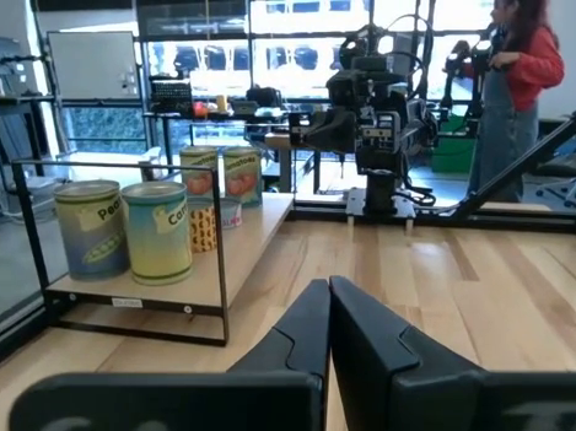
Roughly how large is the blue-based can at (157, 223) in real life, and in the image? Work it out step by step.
Actual size: about 10.9 cm
Edge pixels: (153, 182), (164, 284)
Size in the image = sqrt((164 - 153)^2 + (284 - 182)^2) = 103 px
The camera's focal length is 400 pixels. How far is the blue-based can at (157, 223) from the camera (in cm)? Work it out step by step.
Depth = focal length * actual size / size in the image = 400 * 10.9 / 103 = 42.3 cm
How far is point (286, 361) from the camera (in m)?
0.062
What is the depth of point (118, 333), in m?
0.425
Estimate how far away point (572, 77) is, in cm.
343.7
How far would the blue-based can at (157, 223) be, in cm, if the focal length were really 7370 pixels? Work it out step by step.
Depth = focal length * actual size / size in the image = 7370 * 10.9 / 103 = 779.9 cm
